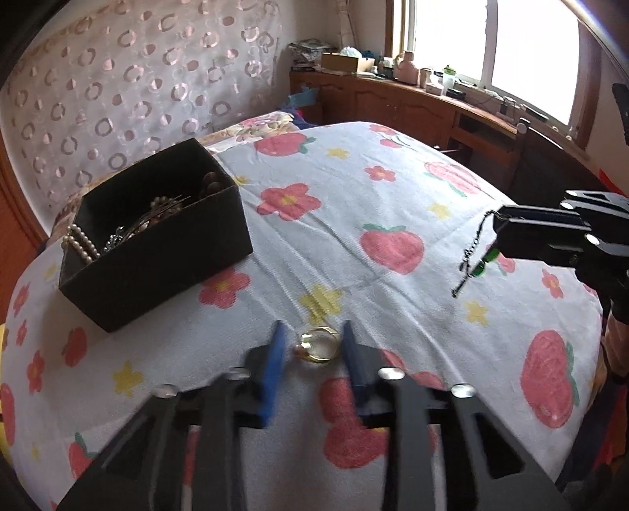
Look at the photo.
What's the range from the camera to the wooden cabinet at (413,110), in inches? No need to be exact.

43 inches

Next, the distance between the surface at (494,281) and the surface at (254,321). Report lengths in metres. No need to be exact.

0.18 metres

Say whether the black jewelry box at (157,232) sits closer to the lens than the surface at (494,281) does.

Yep

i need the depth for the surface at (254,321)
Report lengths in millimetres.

134 millimetres

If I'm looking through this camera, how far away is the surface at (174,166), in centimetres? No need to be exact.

19 centimetres

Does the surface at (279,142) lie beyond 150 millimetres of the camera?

Yep

